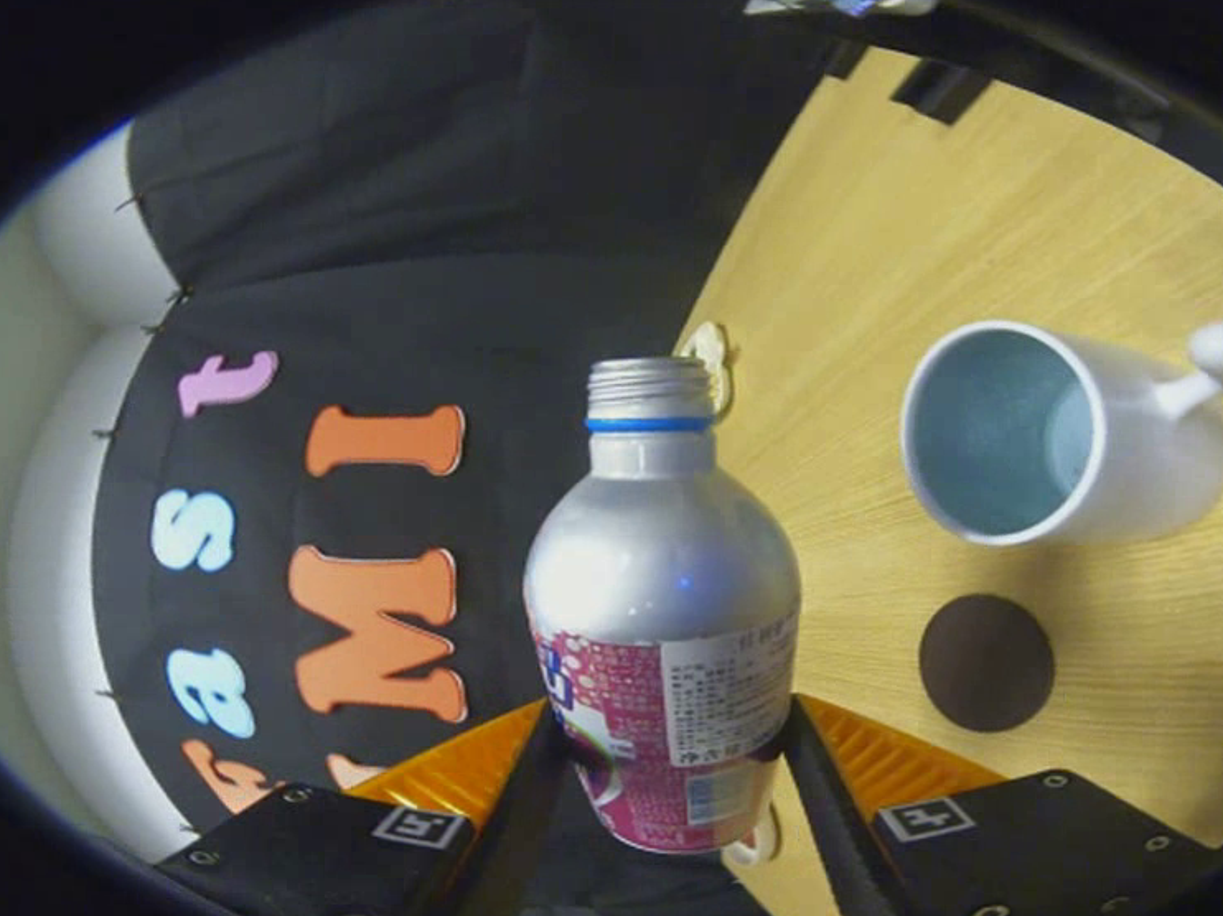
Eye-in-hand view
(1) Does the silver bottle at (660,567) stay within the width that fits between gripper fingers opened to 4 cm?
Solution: No.
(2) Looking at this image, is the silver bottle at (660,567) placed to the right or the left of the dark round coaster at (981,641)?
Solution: Left.
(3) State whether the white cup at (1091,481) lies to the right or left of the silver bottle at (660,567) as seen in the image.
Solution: Right.
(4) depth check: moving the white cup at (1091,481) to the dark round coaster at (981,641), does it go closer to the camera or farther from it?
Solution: Farther.
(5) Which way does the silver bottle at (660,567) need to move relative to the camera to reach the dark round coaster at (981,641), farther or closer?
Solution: Farther.
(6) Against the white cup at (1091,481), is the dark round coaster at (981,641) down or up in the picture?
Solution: Down.
